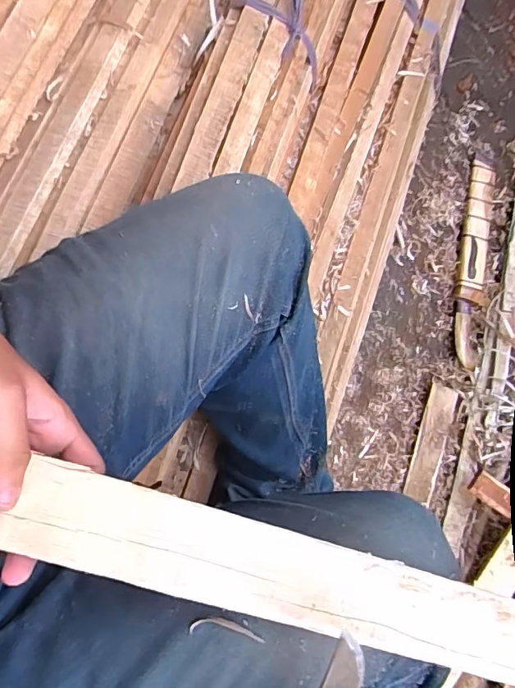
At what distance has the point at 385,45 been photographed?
725 mm

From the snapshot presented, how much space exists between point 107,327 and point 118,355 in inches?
0.90

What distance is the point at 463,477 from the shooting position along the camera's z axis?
2.966ft

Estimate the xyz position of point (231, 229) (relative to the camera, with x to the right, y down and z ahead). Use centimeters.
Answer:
(-2.0, -9.1, 37.7)

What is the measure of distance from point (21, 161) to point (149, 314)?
13.60 inches

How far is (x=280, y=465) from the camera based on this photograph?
576 millimetres

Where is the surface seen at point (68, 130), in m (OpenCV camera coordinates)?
(-0.230, -0.260, 0.578)

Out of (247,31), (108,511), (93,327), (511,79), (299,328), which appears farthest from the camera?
(511,79)

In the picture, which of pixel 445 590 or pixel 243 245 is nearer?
pixel 445 590

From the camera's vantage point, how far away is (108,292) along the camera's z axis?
36.3 cm

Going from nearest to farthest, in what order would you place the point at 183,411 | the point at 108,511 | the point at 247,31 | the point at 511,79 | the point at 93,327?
1. the point at 108,511
2. the point at 93,327
3. the point at 183,411
4. the point at 247,31
5. the point at 511,79

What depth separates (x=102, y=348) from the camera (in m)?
0.36

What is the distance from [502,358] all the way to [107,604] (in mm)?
874

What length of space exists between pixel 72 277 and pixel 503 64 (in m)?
1.16

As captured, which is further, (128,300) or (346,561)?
(128,300)

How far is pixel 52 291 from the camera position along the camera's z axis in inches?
14.61

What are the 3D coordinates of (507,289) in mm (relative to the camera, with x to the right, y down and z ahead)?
(519, -113, 987)

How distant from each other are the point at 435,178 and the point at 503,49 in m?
0.38

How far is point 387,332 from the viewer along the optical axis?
937mm

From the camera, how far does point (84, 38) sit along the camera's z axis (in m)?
0.61

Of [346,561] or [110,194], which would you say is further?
[110,194]

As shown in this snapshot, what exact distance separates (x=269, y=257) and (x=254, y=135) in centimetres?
24.3

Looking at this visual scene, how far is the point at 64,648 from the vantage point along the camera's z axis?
27.5 centimetres
